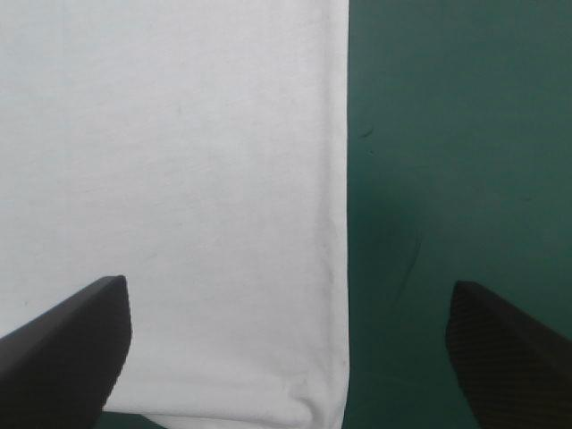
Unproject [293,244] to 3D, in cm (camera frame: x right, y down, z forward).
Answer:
(0.5, 2.9, 25.1)

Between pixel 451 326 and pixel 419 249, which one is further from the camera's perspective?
pixel 419 249

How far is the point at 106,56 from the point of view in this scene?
25.2 cm

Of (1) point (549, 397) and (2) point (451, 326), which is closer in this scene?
(1) point (549, 397)

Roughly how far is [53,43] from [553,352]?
0.277m

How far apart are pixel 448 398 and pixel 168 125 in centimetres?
21.8

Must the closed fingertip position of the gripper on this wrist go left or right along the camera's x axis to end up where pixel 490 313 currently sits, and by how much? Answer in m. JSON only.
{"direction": "right", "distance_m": 0.045}

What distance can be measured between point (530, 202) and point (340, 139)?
0.104 metres

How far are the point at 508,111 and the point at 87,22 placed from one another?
0.771 ft

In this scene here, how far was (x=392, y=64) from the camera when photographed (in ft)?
0.775

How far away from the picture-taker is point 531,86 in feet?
0.751

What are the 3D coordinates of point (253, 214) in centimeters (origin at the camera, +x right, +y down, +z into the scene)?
(-1.8, 1.2, 25.1)

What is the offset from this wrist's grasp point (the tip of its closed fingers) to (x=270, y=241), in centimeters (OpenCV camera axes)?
(-1.0, -0.5, 13.0)

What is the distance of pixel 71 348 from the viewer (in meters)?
0.092

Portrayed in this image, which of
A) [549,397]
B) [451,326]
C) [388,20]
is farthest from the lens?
[388,20]

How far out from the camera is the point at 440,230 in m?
0.241

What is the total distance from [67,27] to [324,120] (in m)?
0.156

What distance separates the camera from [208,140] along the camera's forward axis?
24.8cm

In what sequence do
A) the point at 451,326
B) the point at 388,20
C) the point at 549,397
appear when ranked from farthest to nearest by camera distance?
the point at 388,20, the point at 451,326, the point at 549,397

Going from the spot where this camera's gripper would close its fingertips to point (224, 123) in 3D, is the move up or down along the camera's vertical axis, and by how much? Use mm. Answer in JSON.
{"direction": "up", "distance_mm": 71}

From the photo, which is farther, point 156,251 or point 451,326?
point 156,251

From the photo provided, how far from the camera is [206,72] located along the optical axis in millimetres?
246

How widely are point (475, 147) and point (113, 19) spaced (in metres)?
0.211

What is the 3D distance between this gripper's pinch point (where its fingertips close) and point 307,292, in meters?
0.132

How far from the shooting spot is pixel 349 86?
0.240 m

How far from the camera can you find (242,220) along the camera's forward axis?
25.1 centimetres

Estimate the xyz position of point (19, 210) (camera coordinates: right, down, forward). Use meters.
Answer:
(-0.159, 0.010, 0.266)
